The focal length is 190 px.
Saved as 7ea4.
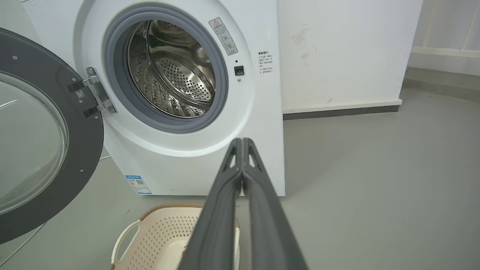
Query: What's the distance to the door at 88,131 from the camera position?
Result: 0.50 meters
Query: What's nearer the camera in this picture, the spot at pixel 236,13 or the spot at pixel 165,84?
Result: The spot at pixel 236,13
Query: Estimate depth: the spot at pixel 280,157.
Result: 0.56 meters
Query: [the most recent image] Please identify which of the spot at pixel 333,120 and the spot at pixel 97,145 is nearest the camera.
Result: The spot at pixel 97,145
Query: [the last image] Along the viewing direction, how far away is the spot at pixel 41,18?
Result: 0.42 meters
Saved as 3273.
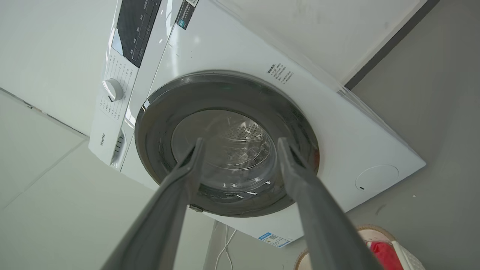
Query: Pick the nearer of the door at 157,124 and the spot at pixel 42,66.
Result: The door at 157,124
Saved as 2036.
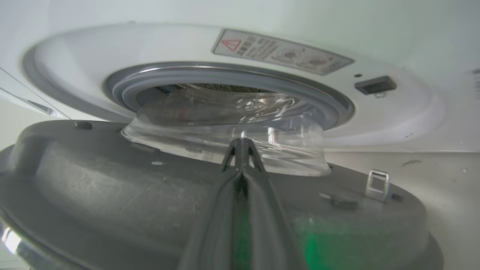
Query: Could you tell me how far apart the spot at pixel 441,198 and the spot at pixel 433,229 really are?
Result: 0.08 meters
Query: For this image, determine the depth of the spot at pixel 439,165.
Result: 0.43 meters
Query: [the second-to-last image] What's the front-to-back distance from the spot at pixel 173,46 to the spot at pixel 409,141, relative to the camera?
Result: 0.19 meters
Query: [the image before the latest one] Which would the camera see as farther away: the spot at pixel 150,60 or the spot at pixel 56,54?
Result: The spot at pixel 56,54
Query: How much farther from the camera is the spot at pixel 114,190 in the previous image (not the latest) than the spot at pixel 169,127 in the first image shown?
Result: 0.58 meters
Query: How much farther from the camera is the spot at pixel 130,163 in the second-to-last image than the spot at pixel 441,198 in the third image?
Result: 0.18 meters
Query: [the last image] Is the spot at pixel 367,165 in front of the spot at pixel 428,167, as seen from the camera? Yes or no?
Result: No
